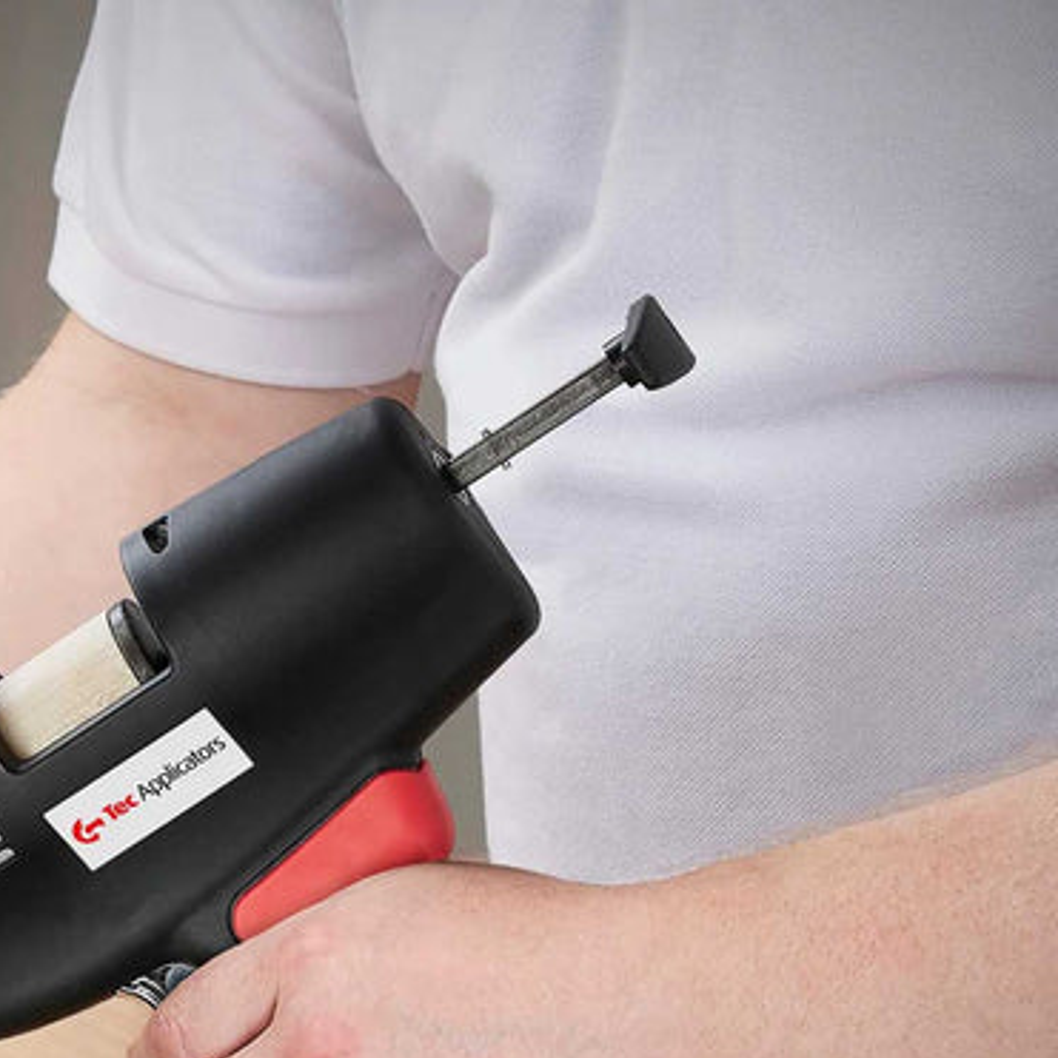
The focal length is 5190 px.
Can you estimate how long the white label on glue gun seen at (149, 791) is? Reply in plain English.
The true length of the white label on glue gun seen at (149, 791), not its pixel size, is 0.05 meters.
